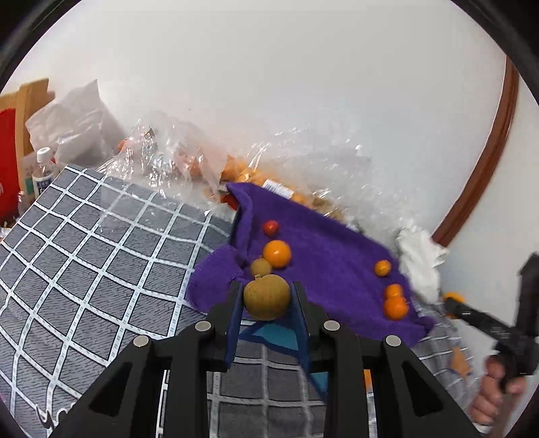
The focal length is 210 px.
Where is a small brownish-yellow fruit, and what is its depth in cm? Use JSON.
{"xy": [266, 295], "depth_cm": 10.5}
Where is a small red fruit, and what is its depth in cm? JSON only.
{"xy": [270, 227], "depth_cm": 29.1}
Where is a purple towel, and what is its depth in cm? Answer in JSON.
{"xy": [334, 260], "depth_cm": 32.7}
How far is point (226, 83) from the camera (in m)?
0.349
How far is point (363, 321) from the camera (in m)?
0.204
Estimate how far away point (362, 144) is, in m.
0.430
